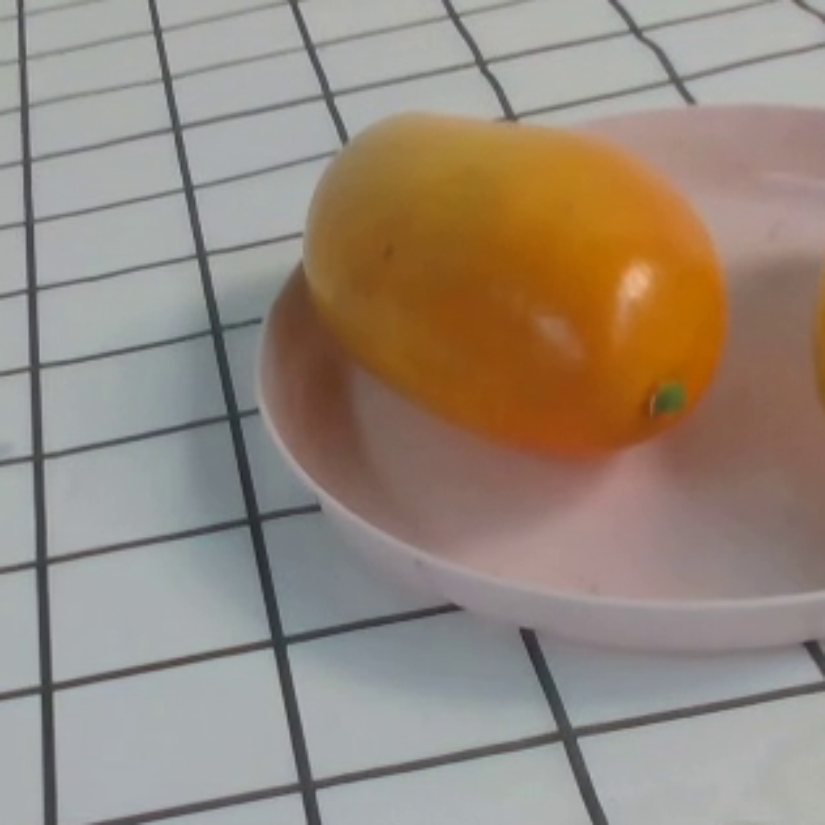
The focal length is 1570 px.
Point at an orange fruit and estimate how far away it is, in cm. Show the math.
Pixel: (515, 278)
Endpoints: (478, 436), (551, 129)
Size in the image = sqrt((551 - 478)^2 + (436 - 129)^2) = 316 px
Real size: about 6.3 cm
Depth = focal length * real size / size in the image = 1570 * 6.3 / 316 = 31.3 cm
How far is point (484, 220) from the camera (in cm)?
30.4
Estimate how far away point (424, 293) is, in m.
0.312
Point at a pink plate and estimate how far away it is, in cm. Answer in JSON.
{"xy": [622, 554], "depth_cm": 30.7}
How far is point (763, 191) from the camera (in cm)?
38.8
